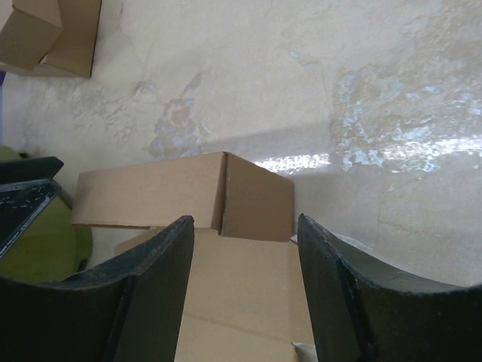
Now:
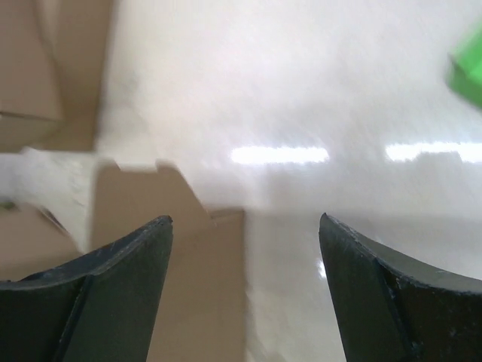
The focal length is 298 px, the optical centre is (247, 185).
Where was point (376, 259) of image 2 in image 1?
on the gripper
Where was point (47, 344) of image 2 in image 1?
on the gripper
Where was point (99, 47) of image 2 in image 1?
out of view
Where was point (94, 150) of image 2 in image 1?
[92, 76]
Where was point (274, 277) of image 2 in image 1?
[225, 117]
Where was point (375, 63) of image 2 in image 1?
out of view
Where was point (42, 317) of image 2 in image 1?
on the gripper
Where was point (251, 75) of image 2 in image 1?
out of view
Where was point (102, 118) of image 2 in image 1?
[99, 50]
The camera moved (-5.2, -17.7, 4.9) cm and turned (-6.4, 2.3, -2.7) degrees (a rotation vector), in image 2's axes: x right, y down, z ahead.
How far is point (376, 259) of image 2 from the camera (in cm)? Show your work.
Same point in image 1: it moves with the camera, so can't triangulate
Estimated depth ≈ 8.8 cm
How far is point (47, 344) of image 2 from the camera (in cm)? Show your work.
Same point in image 1: it moves with the camera, so can't triangulate
Estimated depth ≈ 6.1 cm
